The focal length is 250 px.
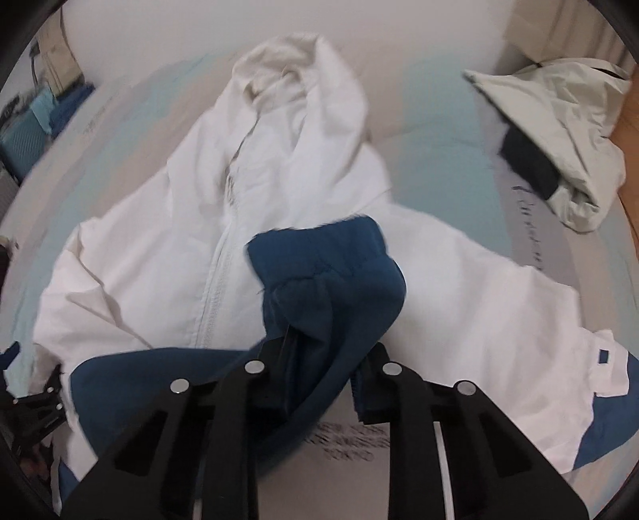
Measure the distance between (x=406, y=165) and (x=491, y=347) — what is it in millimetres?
223

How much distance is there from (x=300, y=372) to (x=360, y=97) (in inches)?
10.51

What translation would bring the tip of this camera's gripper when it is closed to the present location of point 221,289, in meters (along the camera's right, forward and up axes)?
(-0.079, 0.047, 0.019)

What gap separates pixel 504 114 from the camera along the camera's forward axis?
297mm

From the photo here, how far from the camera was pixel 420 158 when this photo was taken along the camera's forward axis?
27.7 centimetres

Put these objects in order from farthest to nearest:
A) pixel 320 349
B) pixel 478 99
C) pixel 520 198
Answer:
pixel 478 99 > pixel 520 198 > pixel 320 349

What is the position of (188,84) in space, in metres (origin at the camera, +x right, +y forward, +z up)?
(-0.294, 0.368, 0.390)

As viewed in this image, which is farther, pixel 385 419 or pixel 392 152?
pixel 392 152

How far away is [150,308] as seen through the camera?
0.536ft

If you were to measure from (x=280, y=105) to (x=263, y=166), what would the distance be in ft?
0.435

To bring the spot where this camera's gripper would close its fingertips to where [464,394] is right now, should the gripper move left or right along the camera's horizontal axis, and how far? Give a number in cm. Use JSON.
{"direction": "right", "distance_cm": 4.5}

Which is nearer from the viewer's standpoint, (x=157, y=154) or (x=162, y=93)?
(x=157, y=154)

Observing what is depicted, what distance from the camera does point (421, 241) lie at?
19.1 cm

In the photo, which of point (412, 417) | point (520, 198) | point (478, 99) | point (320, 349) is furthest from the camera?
point (478, 99)

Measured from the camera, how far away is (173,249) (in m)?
0.189

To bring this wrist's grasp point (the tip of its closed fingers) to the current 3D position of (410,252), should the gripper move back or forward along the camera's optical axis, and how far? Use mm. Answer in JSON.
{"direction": "forward", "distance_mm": 57}

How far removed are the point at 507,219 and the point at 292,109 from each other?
31.4 centimetres

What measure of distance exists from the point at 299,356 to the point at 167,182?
0.232 metres

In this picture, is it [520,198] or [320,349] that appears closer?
[320,349]

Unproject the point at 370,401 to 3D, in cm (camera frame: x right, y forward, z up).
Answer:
(1.5, 7.2, -4.4)

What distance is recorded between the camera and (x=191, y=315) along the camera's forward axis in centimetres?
16.5

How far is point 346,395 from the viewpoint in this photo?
0.138 m

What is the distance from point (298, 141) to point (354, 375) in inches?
9.78

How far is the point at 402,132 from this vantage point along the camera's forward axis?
0.294 meters

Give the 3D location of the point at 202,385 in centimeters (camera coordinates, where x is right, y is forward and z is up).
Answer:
(-4.3, 7.2, -4.2)

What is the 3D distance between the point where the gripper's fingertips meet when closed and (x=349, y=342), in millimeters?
31

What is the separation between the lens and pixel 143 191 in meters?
0.206
